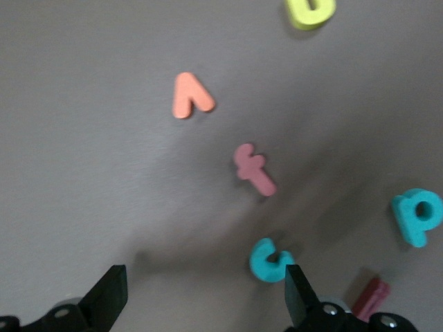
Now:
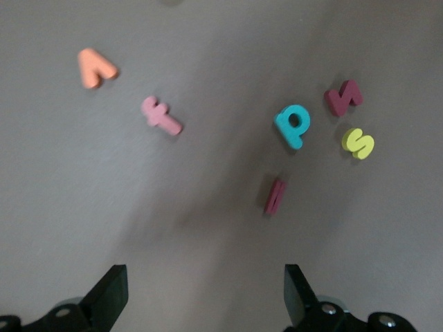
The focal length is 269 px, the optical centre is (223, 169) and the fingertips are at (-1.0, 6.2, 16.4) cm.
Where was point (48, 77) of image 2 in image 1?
[134, 95]
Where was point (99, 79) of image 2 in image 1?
[191, 110]
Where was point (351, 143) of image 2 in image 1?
out of view
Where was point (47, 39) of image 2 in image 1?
[144, 53]
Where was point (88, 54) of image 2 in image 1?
[187, 79]
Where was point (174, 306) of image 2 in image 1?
out of view
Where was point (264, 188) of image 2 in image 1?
[357, 285]
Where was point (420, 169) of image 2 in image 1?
out of view
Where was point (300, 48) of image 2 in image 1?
out of view
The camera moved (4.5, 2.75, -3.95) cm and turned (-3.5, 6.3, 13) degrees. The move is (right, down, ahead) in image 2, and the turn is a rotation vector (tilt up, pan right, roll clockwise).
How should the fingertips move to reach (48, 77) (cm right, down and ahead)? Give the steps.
Same point in image 1: (134, 95)
Lens distortion: small
Corrected for the turn = (134, 95) rotated by (3.5, -6.3, -13) degrees = (81, 100)
Disparity in x = 81 - 48 = 33 px
Pixels from centre = 81 - 223 = -142 px
Depth = (focal length * move right - pixels from centre * move ahead) / disparity = (269 * 4.5 - (-142) * (-3.95)) / 33 = (1210.5 - 560.9) / 33 = 649.6 / 33 = 19.7 cm
Right of the camera: about -13.0 cm
Down from the camera: about -6.8 cm
From the fingertips = (right, down, depth) - fingertips = (-13.0, -6.8, 19.7) - (-1.0, 6.2, 16.4) = (-12.0, -13.0, 3.3) cm
Would closing now pinch that exact spot? no
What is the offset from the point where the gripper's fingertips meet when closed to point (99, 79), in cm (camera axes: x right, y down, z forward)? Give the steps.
Same point in image 1: (191, 110)
Lens distortion: small
Corrected for the turn = (191, 110) rotated by (3.5, -6.3, -13) degrees = (145, 104)
Disparity in x = 145 - 99 = 46 px
Pixels from centre = 145 - 223 = -78 px
Depth = (focal length * move right - pixels from centre * move ahead) / disparity = (269 * 4.5 - (-78) * (-3.95)) / 46 = (1210.5 - 308.1) / 46 = 902.4 / 46 = 19.6 cm
Right of the camera = (x - centre x) * depth / focal length = (99 - 223) * 19.6 / 269 = -9.0 cm
Down from the camera = (y - centre y) * depth / focal length = (79 - 169) * 19.6 / 269 = -6.6 cm
From the fingertips = (right, down, depth) - fingertips = (-9.0, -6.6, 19.6) - (-1.0, 6.2, 16.4) = (-8.0, -12.8, 3.2) cm
Would closing now pinch that exact spot? no
